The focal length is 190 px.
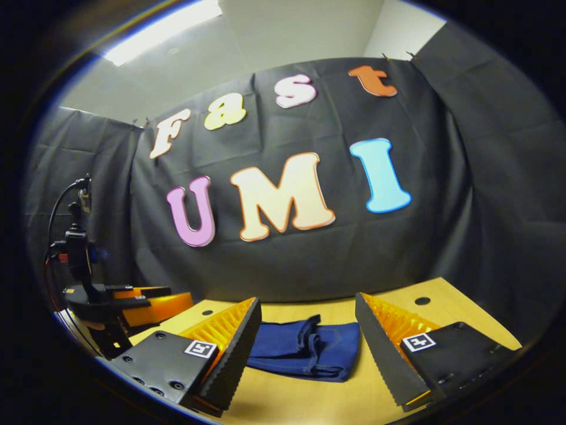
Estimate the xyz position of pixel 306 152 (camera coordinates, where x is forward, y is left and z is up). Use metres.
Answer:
(0.717, -0.088, 0.273)

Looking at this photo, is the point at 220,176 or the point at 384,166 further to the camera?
the point at 220,176

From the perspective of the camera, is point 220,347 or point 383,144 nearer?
point 220,347

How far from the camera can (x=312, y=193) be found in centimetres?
69.0

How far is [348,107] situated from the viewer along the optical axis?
2.240 ft

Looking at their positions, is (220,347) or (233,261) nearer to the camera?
(220,347)

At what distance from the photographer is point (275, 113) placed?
2.553ft

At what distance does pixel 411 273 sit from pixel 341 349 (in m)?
0.473

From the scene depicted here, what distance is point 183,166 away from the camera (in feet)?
2.754

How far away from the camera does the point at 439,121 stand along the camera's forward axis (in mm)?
557

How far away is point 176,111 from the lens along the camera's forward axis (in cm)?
90.1

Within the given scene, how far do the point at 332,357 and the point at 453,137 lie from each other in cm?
107.2

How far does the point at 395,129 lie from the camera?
62.3cm

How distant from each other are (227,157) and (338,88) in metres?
0.653

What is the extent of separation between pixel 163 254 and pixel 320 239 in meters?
0.837

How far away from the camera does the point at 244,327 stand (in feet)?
0.309

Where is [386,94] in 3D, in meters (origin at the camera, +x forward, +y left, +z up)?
(0.642, -0.478, 0.671)

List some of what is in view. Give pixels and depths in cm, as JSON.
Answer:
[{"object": "shared jeans", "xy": [312, 348], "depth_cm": 33.9}]
